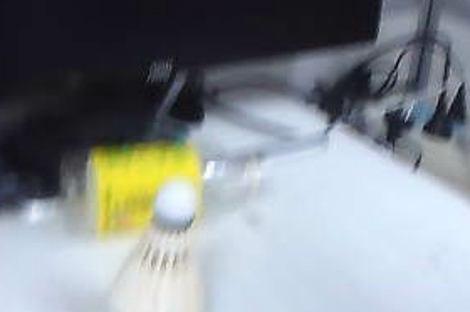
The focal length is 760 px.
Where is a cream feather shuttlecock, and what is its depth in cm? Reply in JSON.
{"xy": [158, 294], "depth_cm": 48.1}
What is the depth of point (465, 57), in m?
1.029
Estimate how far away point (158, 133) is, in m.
0.726
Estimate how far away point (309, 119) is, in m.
0.861
